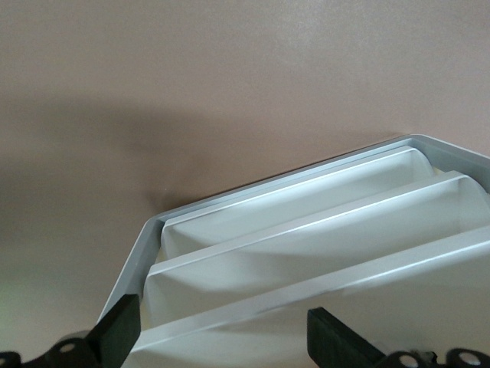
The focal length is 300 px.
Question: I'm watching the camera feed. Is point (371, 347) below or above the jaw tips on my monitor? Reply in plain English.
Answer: Point (371, 347) appears below the jaw tips in the photo.

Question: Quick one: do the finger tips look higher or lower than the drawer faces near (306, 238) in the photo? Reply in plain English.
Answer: In the photo, the finger tips appear lower than the drawer faces near (306, 238).

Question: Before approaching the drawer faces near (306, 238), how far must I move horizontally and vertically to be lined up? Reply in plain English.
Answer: 5.4 cm right and 1.9 cm up in the end effector's frame.

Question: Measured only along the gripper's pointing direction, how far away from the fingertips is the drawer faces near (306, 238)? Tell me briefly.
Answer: About 5.7 cm, forward only.

